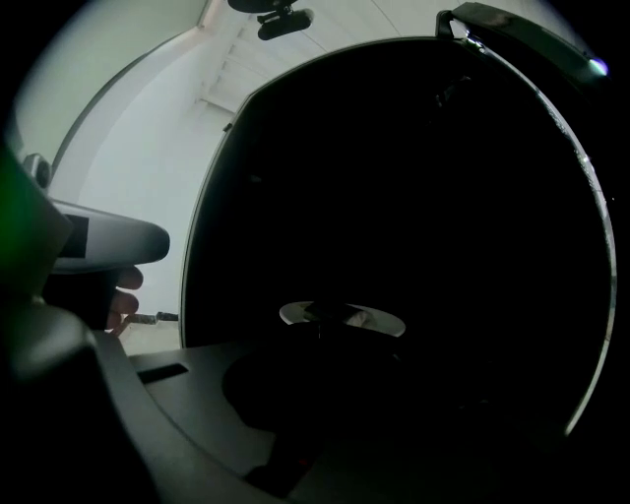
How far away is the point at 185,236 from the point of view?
5.63 inches

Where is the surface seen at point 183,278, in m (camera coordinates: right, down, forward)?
(-0.152, 0.033, 0.132)

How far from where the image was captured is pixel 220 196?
159mm

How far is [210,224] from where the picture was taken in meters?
0.150

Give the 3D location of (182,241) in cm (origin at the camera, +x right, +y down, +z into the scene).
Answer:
(-16.5, -0.8, 14.3)

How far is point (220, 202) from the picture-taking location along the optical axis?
0.160 metres

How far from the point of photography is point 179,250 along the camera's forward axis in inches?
5.58

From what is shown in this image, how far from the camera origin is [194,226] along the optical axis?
0.454 ft

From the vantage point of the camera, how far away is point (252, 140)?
186mm

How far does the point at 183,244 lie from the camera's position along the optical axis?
14.2 centimetres

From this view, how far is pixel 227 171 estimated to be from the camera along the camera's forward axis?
0.163m
